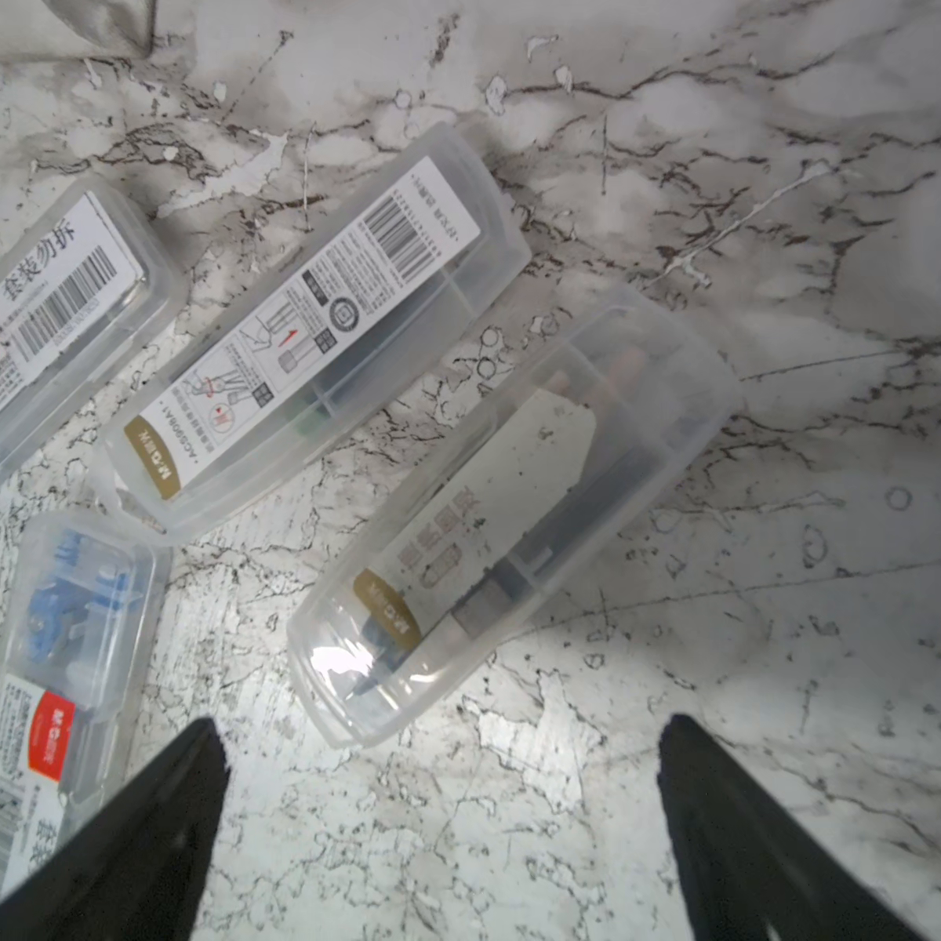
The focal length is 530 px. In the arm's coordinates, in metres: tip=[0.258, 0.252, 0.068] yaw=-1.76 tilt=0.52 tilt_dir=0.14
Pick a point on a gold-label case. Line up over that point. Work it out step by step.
Gold-label case: pixel (514, 513)
Spot straight below the gripper: (472, 672)
Gap right in the picture ≈ 0.010 m
Gap up in the picture ≈ 0.040 m
Picture right, in the arm's axes = (cos(yaw), sin(yaw)) = (cos(-1.76), sin(-1.76)) = (-0.188, -0.982)
Picture up, in the arm's axes = (-sin(yaw), cos(yaw)) = (0.982, -0.188)
Move = gap right · picture right + gap up · picture up = 0.010 · (-0.188, -0.982) + 0.040 · (0.982, -0.188) = (0.037, -0.017) m
Target = tip + move = (0.258, 0.252) + (0.037, -0.017) = (0.295, 0.235) m
Length of the move = √(0.037² + (-0.017)²) = 0.041 m
Lined up before the move (within 0.02 m)? 0.041 ≥ 0.02, so no
